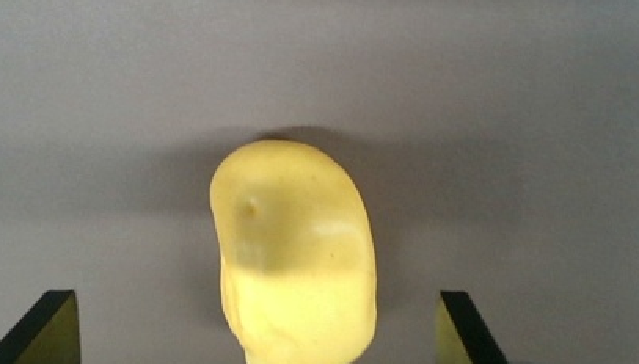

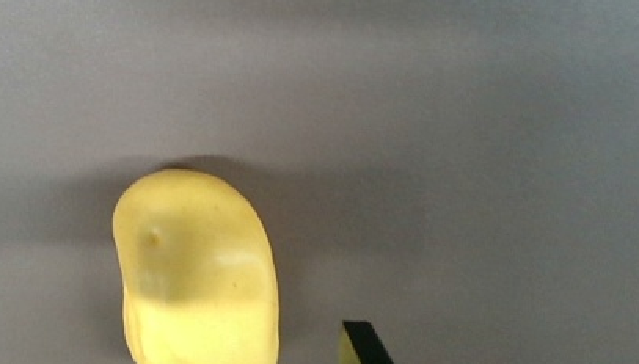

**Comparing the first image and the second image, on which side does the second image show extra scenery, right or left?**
right

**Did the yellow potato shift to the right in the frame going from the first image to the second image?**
no

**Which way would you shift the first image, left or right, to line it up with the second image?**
left

